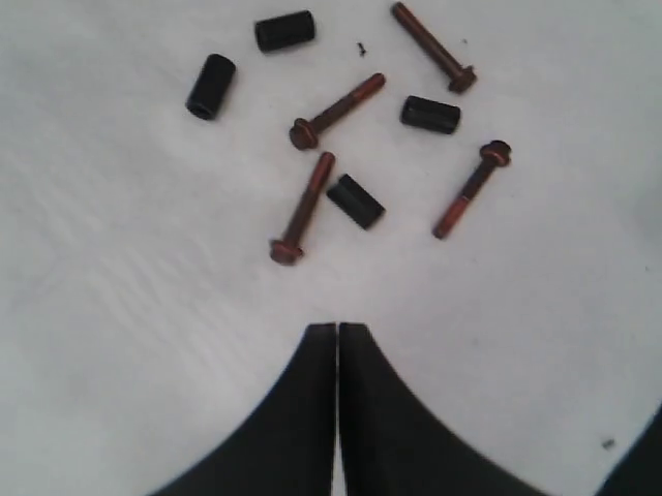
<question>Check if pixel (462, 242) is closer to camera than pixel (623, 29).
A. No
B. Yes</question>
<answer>B</answer>
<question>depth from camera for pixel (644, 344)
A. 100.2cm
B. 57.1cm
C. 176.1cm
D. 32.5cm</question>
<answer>D</answer>
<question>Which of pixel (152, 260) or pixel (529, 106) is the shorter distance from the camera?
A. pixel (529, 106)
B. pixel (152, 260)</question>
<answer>B</answer>
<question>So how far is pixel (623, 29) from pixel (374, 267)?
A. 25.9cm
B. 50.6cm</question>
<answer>A</answer>
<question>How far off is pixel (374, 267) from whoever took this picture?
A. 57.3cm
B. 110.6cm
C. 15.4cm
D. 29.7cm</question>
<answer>D</answer>
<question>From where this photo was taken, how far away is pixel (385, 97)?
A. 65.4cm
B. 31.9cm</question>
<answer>B</answer>
